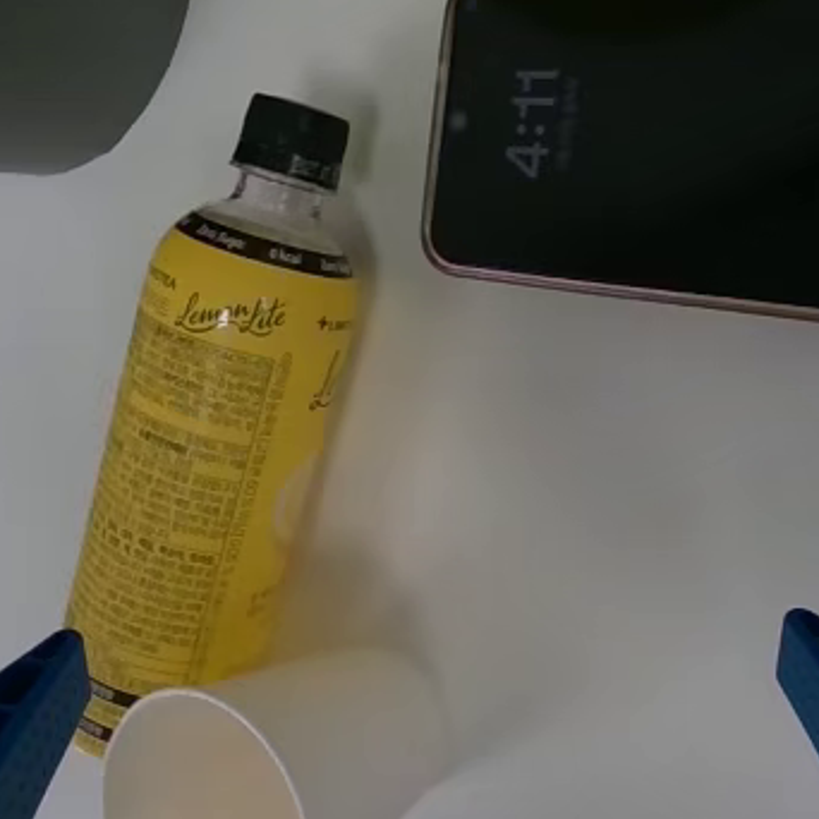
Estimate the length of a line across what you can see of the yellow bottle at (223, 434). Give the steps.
Actual span ~ 6.0 cm
Endpoints: (116, 409), (317, 456)
Span in pixels = sqrt((317 - 116)**2 + (456 - 409)**2) = 206 px
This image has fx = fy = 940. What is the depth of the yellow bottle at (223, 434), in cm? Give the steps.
Distance = focal length * actual span / span in pixels = 940 * 6.0 / 206 = 27.4 cm
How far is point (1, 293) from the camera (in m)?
0.400
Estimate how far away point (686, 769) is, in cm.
25.5
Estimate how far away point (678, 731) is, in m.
0.256
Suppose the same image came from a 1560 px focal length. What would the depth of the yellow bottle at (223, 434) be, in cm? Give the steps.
Distance = focal length * actual span / span in pixels = 1560 * 6.0 / 206 = 45.4 cm
